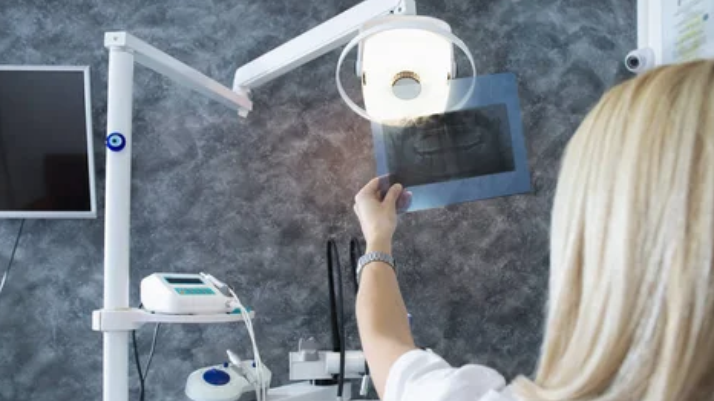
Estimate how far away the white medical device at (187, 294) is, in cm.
130.1
